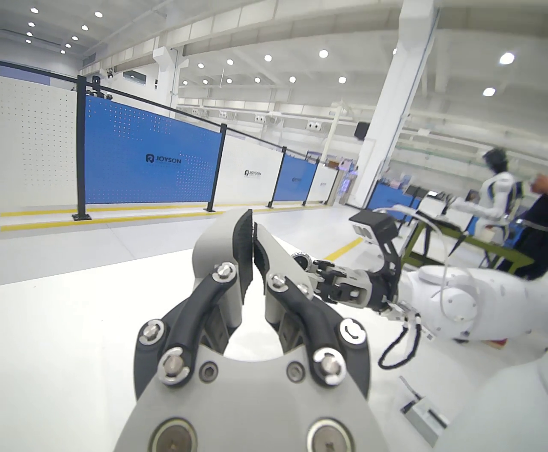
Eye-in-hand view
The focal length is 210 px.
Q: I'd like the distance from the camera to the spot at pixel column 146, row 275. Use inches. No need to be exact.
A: 19
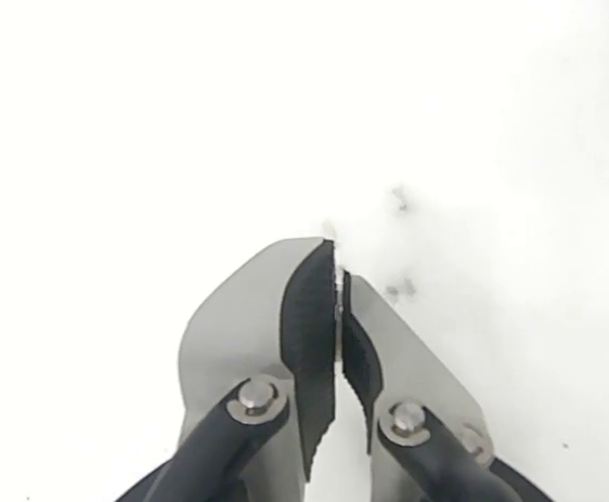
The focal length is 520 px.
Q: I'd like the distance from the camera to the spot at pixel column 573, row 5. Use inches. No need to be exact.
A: 6
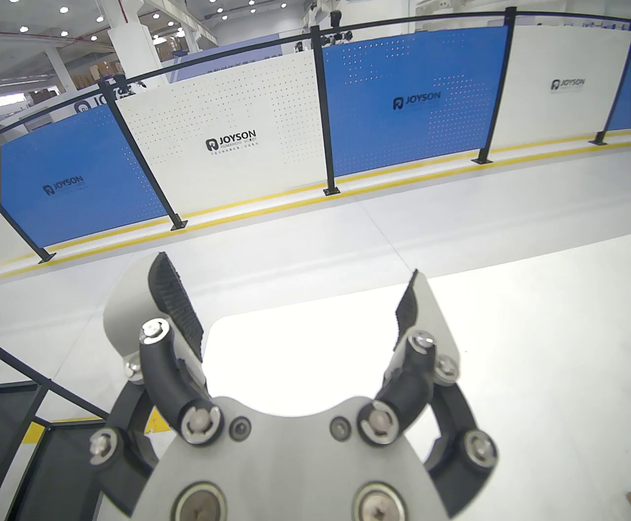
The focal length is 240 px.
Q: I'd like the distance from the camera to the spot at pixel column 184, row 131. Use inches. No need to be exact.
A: 66
